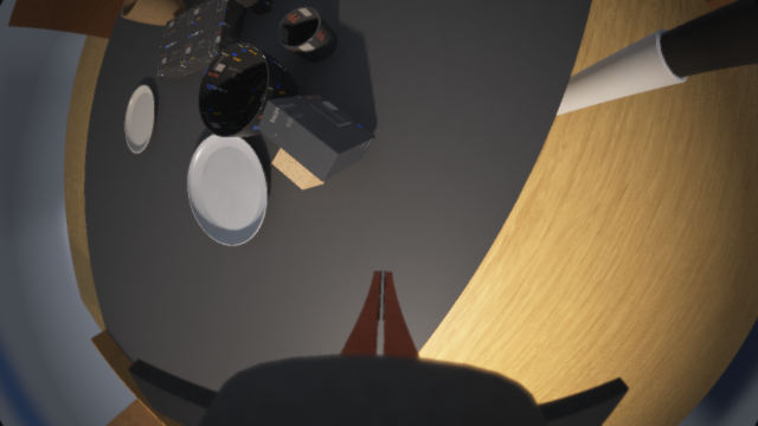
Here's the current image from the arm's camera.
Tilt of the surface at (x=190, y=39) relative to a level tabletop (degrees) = 0
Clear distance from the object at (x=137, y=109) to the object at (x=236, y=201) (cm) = 16.1
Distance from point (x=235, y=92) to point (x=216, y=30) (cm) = 11.2
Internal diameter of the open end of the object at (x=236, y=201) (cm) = 17.4
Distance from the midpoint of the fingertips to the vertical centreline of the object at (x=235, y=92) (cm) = 24.4
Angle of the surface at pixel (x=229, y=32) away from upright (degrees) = 0
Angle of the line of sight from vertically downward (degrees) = 17
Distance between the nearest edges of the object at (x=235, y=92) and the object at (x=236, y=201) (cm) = 1.7
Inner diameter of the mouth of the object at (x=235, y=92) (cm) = 11.0
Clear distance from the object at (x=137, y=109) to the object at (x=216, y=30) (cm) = 6.6
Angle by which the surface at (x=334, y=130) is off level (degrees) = 73
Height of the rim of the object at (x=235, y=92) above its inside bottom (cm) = 8.4
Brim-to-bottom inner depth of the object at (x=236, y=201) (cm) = 1.4
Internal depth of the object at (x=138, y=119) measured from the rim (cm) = 1.0
